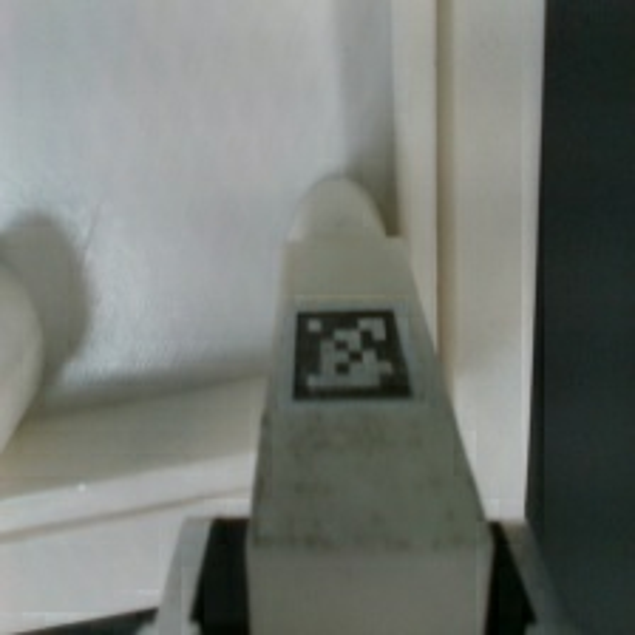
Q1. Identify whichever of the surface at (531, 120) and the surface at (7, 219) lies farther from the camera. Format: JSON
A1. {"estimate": "surface at (7, 219)"}

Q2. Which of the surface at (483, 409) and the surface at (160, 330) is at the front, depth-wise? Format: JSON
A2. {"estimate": "surface at (483, 409)"}

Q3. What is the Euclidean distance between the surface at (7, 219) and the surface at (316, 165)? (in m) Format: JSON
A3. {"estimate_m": 0.096}

